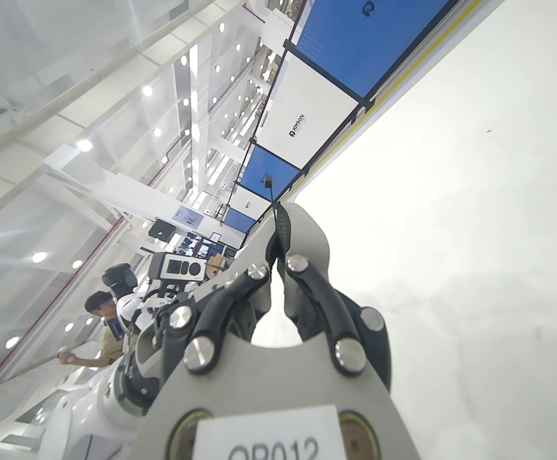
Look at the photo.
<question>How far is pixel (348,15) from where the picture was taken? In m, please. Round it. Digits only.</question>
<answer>1.7</answer>
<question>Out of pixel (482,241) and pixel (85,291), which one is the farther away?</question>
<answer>pixel (85,291)</answer>
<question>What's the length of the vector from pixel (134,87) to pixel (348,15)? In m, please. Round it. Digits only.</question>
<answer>6.0</answer>
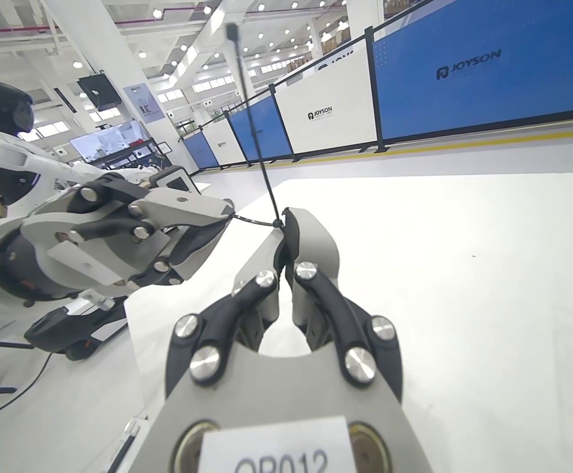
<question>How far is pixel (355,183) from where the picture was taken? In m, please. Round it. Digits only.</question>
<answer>0.5</answer>
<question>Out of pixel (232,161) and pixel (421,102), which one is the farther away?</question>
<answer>pixel (232,161)</answer>
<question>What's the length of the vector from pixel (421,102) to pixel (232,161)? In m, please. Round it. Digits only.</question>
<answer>3.6</answer>
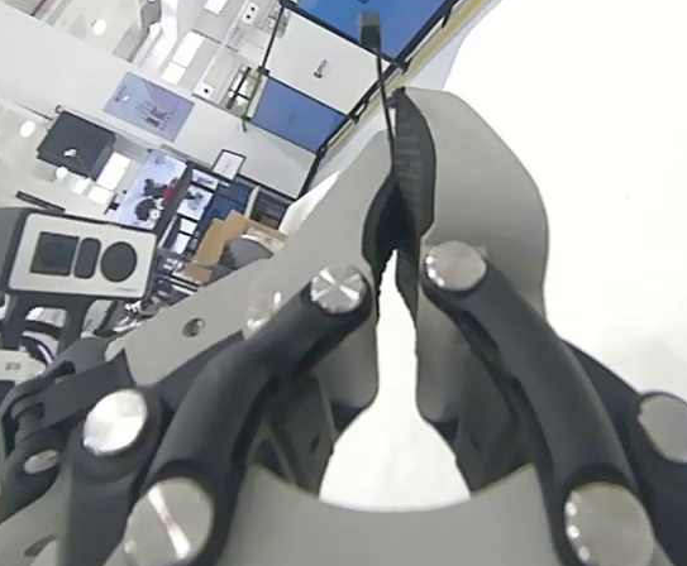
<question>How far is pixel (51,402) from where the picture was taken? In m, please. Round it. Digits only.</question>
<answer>0.2</answer>
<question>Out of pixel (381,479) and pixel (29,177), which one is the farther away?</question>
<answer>pixel (29,177)</answer>
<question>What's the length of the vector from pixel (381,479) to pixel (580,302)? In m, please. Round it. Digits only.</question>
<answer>0.2</answer>
